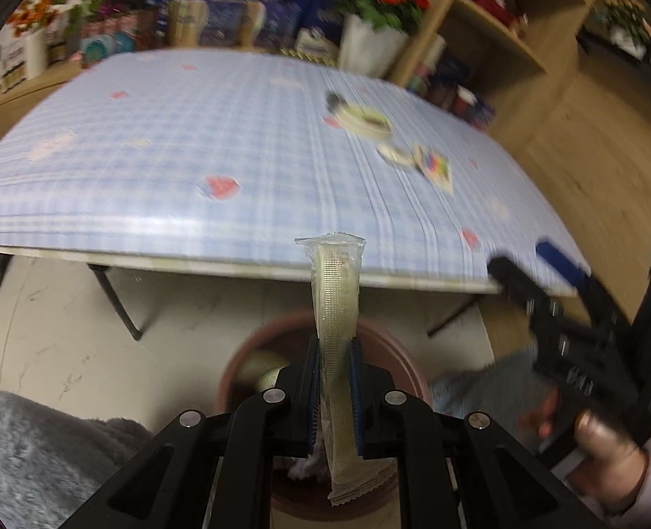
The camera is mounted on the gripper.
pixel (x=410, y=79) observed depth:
626mm
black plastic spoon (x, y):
not visible
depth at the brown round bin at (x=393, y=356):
346mm
